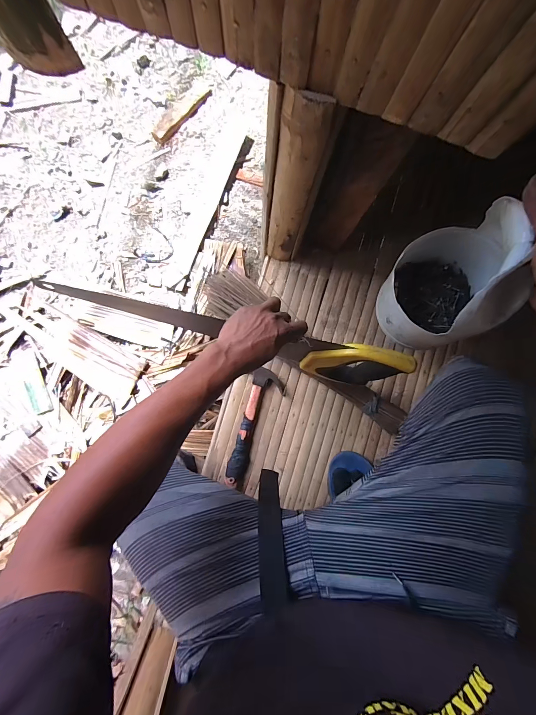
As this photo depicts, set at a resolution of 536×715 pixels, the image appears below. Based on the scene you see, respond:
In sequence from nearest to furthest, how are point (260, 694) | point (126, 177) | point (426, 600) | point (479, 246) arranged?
1. point (260, 694)
2. point (426, 600)
3. point (479, 246)
4. point (126, 177)

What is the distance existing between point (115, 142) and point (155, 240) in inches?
14.71

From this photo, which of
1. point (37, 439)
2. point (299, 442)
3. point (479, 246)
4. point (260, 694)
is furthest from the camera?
point (37, 439)

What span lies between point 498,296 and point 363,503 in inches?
12.18

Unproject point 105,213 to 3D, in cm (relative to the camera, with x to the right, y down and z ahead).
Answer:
(-52.7, -46.8, 98.6)

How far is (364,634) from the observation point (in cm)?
30.4

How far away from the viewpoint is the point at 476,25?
0.201 meters

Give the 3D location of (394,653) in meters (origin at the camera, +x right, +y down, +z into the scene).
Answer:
(0.115, 0.270, 0.276)

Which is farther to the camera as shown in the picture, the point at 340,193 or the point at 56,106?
the point at 56,106

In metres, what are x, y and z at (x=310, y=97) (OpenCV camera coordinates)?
(0.039, -0.240, 0.280)

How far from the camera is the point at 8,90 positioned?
1005 millimetres

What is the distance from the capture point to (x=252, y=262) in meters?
1.018

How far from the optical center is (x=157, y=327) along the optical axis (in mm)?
923

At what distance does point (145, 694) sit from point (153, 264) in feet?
3.263

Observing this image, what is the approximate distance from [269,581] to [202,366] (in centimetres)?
27.7

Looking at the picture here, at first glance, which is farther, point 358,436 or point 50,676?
point 358,436

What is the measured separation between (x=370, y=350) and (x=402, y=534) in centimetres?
24.8

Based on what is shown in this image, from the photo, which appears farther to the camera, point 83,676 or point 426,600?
point 426,600

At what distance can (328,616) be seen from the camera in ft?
1.110

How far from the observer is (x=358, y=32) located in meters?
0.226

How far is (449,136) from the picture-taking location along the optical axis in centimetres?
28.1

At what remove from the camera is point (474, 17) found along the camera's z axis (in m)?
0.198

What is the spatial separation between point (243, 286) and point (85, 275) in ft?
2.084
